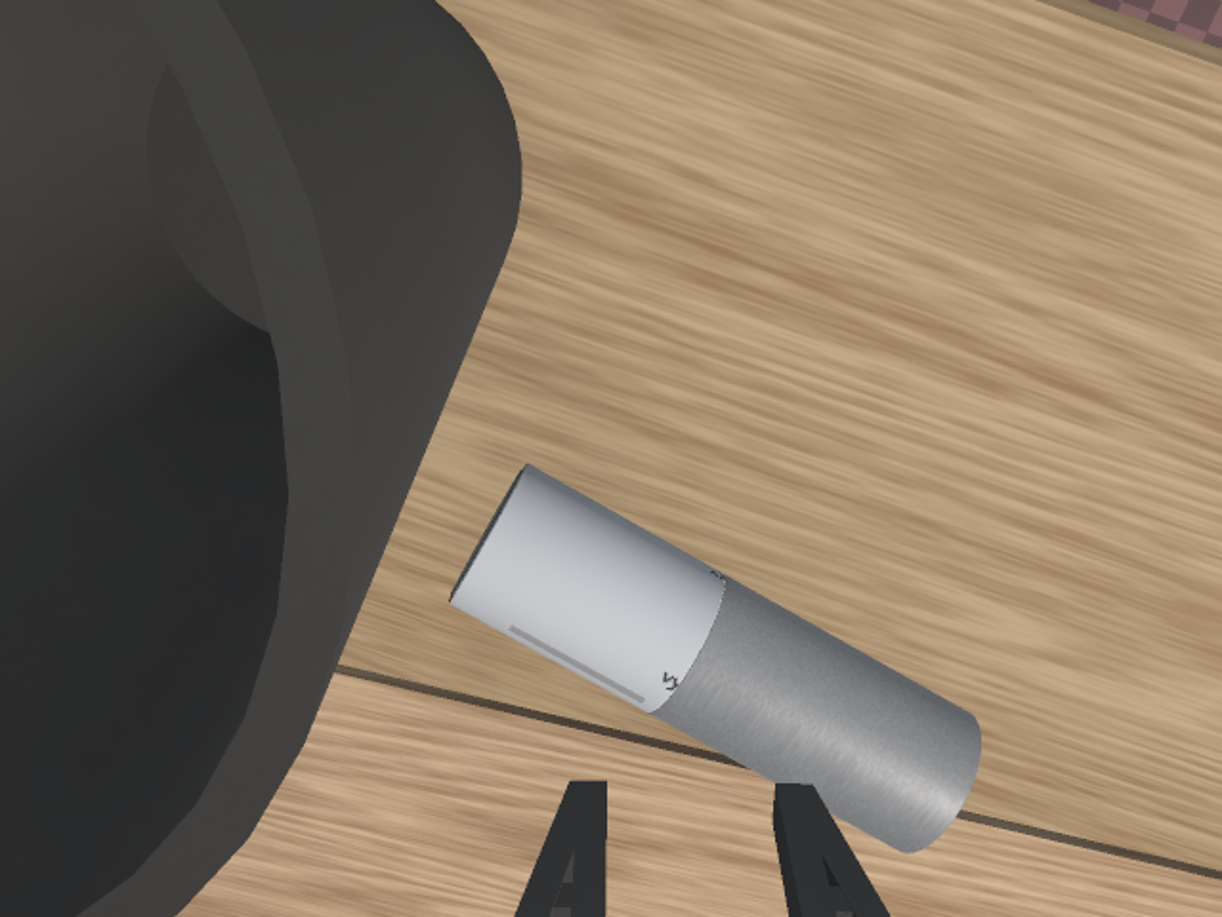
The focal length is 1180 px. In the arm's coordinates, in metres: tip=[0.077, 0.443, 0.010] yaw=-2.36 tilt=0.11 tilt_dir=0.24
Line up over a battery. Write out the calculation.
Battery: at (720, 661)
Going straight down, the gripper lands at: (694, 726)
Error right in the image ≈ 0.003 m
Error up in the image ≈ 0.010 m
Image right, in the arm's axes = (cos(yaw), sin(yaw)) = (cos(-2.36), sin(-2.36)) = (-0.710, -0.704)
Image up, in the arm's axes = (-sin(yaw), cos(yaw)) = (0.704, -0.710)
Move = error right * image right + error up * image up = 0.003 * (-0.710, -0.704) + 0.010 * (0.704, -0.710) = (0.005, -0.009) m
New position = tip + move = (0.077, 0.443) + (0.005, -0.009) = (0.082, 0.434) m
Length of the move = sqrt(0.005^2 + (-0.009)^2) = 0.010 m
Lined up before moving (within 0.02 m)? 0.010 < 0.02, so yes
